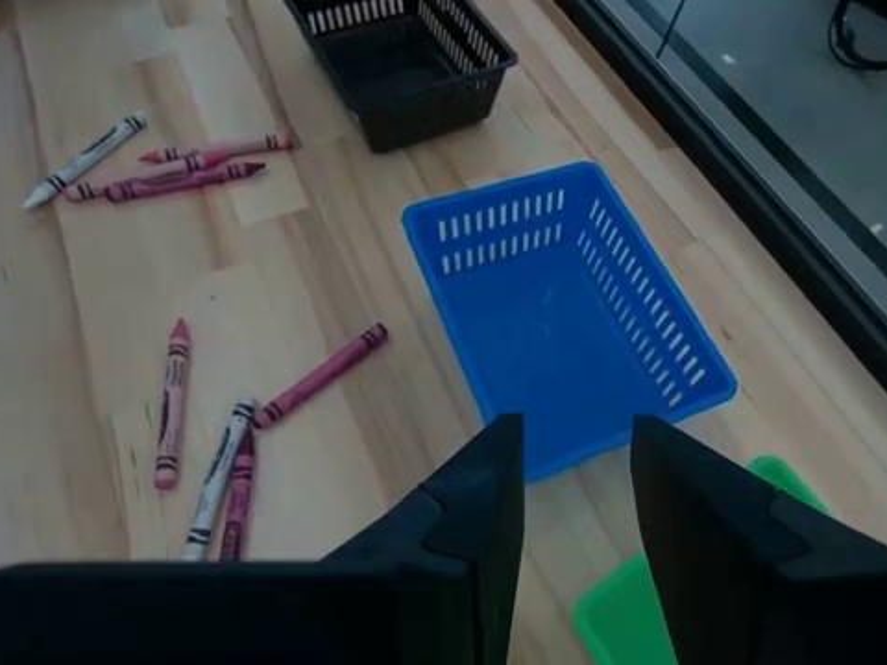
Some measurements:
Between saying the blue basket at (584, 348) is on the photo's right and saying it is on the photo's left, which is the mistake, the first or the second? the second
Hand placement for shoving the magenta crayon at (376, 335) toward the gripper: left or right side of it, from the camera's view? left
Would a gripper nudging the blue basket at (584, 348) straight to the image's closest side edge push it right or left? right
Could a small leftward step, from the camera's view, help line the gripper up with the magenta crayon? yes
If you stood in front of the camera looking at it, would the green basket at (621, 627) be on your right? no
